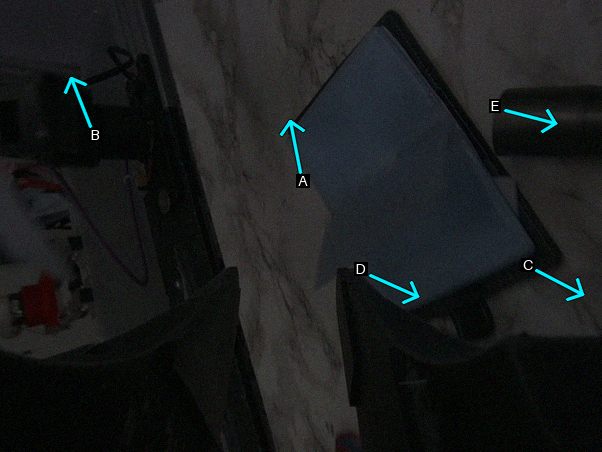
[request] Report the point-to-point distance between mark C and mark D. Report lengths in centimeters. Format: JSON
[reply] {"answer_cm": 7.5}
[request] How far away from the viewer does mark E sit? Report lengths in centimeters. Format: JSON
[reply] {"answer_cm": 13.4}
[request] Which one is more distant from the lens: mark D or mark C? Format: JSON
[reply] {"answer": "mark D"}
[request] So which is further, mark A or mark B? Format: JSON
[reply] {"answer": "mark B"}
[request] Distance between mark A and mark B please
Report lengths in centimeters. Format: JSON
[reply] {"answer_cm": 59.5}
